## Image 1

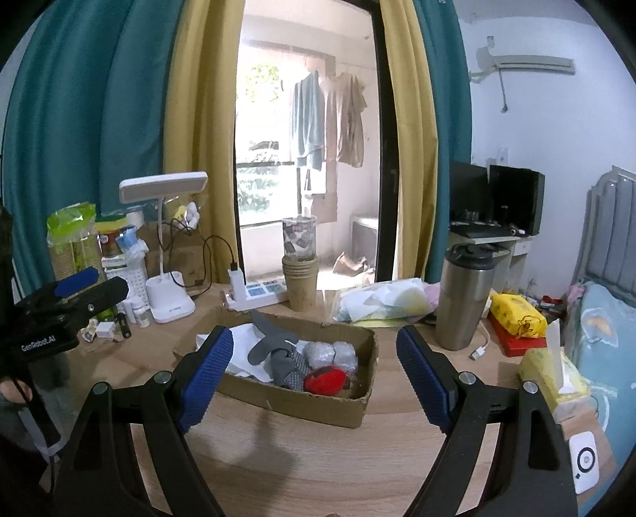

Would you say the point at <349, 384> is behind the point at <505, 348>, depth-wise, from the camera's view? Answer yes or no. no
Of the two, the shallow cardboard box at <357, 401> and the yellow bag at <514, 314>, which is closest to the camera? the shallow cardboard box
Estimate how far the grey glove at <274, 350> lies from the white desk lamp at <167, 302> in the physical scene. roughly 13.3in
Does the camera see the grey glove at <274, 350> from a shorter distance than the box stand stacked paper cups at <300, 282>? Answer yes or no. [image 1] yes
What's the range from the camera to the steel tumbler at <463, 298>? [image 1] roughly 12.3in
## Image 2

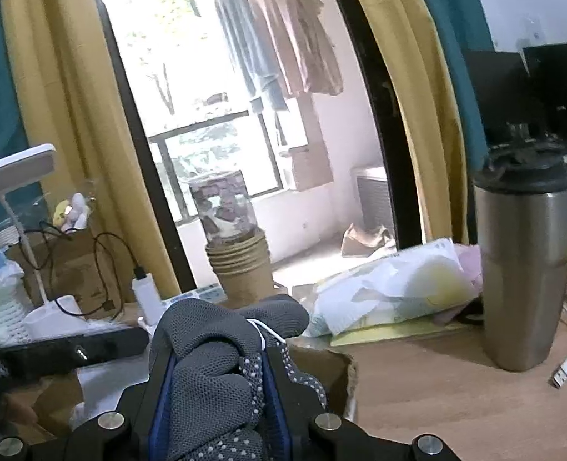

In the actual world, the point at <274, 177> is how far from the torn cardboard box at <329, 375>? roughly 94.1in
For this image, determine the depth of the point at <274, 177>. roughly 100.9in
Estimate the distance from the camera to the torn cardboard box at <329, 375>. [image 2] roughly 9.0in
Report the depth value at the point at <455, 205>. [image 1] roughly 52.7in
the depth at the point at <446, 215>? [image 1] roughly 40.2in
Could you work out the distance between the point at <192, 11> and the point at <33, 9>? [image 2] roughly 55.0in
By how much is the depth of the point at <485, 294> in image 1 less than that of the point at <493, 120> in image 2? 34.4in
